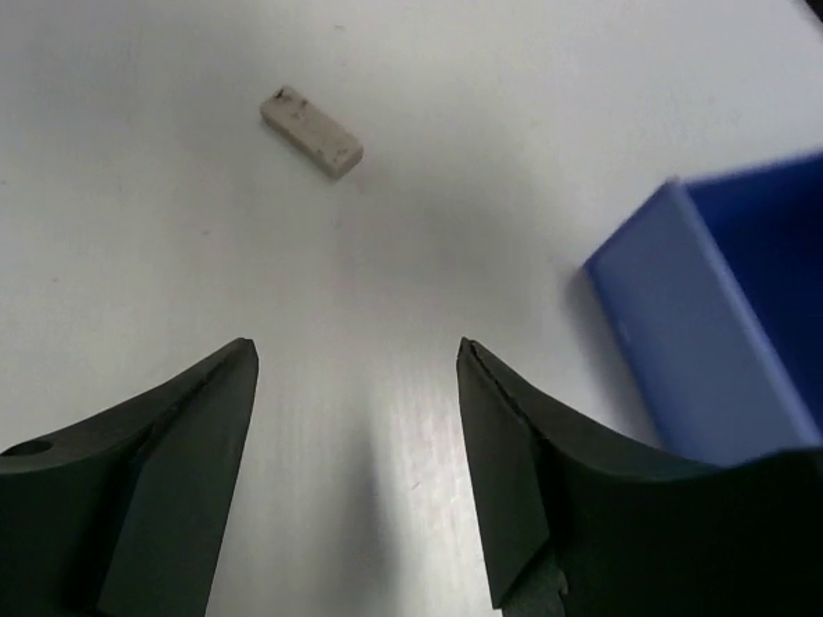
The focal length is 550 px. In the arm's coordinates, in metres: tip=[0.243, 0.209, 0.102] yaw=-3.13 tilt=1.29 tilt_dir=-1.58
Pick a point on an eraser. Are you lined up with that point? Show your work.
Eraser: at (287, 111)
Going straight down, the gripper lands at: (346, 413)
Offset right in the image ≈ -0.035 m
Offset up in the image ≈ 0.146 m
Image right, in the arm's axes = (cos(yaw), sin(yaw)) = (cos(-3.13), sin(-3.13)) = (-1.000, -0.012)
Image up, in the arm's axes = (-sin(yaw), cos(yaw)) = (0.012, -1.000)
Move = offset right × image right + offset up × image up = -0.035 × (-1.000, -0.012) + 0.146 × (0.012, -1.000) = (0.037, -0.146) m
Target = tip + move = (0.243, 0.209) + (0.037, -0.146) = (0.280, 0.063) m
Distance to move = √(0.037² + (-0.146)²) = 0.151 m
Lined up (within 0.02 m)? 0.151 ≥ 0.02, so no
